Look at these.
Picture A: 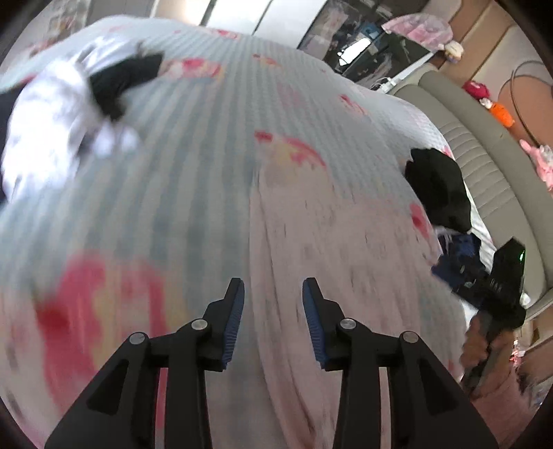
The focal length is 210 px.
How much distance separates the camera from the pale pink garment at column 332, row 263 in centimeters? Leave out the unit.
20.7
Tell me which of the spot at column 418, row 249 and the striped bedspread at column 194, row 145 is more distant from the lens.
spot at column 418, row 249
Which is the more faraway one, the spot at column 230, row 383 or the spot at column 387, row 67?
spot at column 387, row 67
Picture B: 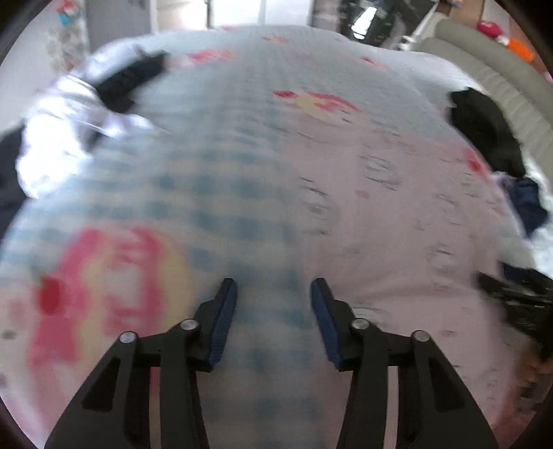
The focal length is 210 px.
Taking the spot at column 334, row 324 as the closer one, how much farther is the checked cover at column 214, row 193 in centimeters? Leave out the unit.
6.4
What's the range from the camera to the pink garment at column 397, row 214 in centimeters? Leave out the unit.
15.0
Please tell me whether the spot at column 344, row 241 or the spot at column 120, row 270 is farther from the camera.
spot at column 344, row 241
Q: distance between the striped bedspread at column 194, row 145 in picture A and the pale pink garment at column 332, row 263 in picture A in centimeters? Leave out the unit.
20.4
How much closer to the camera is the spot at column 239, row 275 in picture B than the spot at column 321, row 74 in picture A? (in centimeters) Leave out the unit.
61.7
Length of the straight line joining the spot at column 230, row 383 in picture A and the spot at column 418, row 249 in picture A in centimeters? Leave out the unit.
37.1
